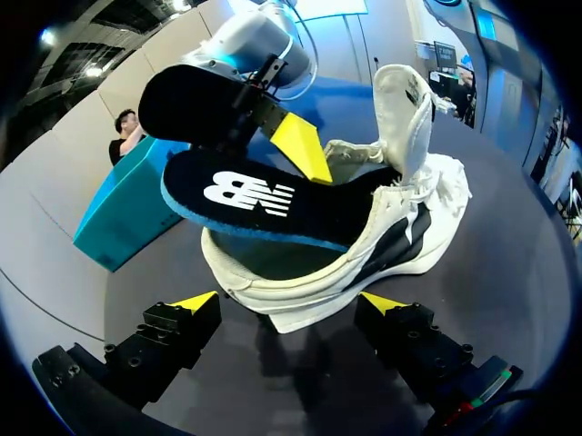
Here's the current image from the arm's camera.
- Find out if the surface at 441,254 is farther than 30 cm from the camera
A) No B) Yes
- A) No
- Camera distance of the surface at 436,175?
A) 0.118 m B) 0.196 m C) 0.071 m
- A) 0.118 m
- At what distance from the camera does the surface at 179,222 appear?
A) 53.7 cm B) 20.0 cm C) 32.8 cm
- C) 32.8 cm
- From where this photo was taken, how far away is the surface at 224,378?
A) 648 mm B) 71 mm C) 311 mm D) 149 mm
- D) 149 mm
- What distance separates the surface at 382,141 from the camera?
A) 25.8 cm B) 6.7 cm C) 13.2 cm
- C) 13.2 cm
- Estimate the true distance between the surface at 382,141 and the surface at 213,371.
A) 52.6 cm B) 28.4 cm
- B) 28.4 cm
